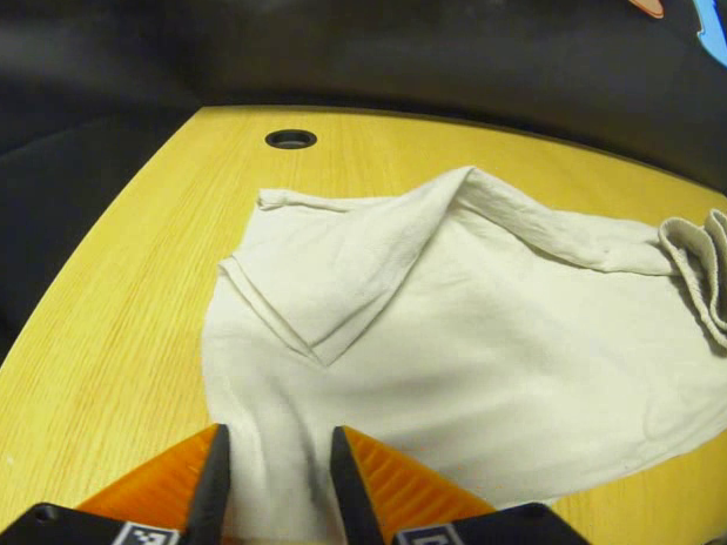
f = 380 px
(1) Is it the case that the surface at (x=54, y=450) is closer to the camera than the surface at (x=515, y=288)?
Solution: Yes.
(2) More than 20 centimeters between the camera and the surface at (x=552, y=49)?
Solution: Yes.
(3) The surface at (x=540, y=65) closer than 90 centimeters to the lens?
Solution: Yes.
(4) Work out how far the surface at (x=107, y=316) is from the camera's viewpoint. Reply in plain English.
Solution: Seen from the camera, the surface at (x=107, y=316) lies at a depth of 16.2 centimeters.
